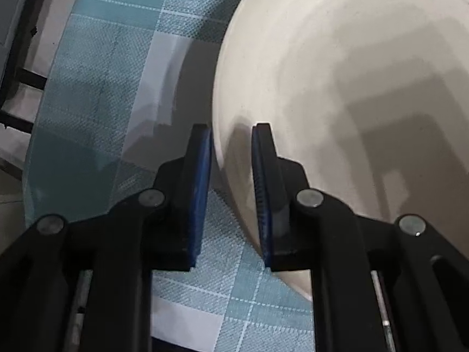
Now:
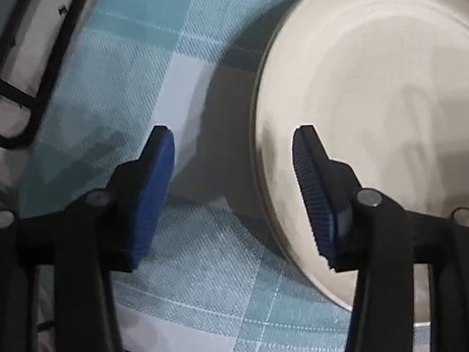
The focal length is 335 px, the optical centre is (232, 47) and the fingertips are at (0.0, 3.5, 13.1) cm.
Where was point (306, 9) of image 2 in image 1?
out of view
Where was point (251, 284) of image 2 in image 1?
[236, 262]
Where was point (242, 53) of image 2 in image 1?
[220, 25]
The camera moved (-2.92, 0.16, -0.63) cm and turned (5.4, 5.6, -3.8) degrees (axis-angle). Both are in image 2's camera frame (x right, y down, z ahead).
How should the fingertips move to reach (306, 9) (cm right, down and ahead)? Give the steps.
Same point in image 1: out of view, so can't triangulate
Depth by eye ≈ 16.3 cm
Right of the camera = (x - centre x) × depth / focal length = (306 - 232) × 16.3 / 335 = 3.6 cm
Down from the camera = (y - centre y) × depth / focal length = (9 - 47) × 16.3 / 335 = -1.8 cm
From the fingertips = (right, down, depth) - fingertips = (3.6, -1.8, 16.3) - (0.0, 3.5, 13.1) = (3.6, -5.3, 3.2) cm
Is that point where the fingertips would close? no
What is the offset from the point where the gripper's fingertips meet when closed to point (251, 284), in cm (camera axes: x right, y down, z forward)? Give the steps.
Same point in image 1: (236, 262)
Lens distortion: too large to triangulate
Depth by eye ≈ 14.0 cm
Right of the camera ≈ 1.0 cm
Down from the camera ≈ 12.1 cm
From the fingertips = (right, down, depth) - fingertips = (1.0, 12.1, 14.0) - (0.0, 3.5, 13.1) = (1.0, 8.6, 0.9) cm
Is that point where the fingertips would close? no
